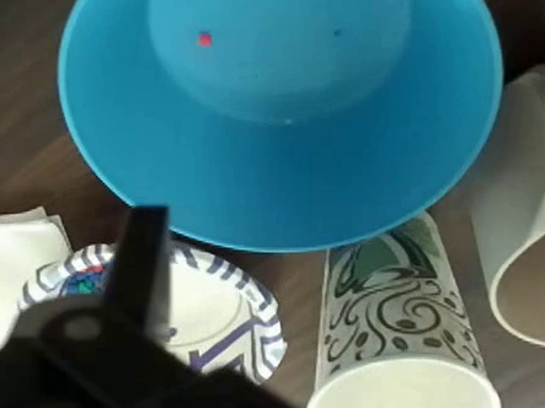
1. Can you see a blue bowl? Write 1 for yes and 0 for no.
1
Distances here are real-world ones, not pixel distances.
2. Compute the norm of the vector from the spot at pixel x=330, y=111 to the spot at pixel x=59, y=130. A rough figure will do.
0.14 m
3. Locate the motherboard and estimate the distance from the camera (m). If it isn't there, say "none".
none
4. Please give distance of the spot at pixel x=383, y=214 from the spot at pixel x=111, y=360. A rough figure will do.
0.31 m
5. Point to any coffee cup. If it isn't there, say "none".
x=394, y=315
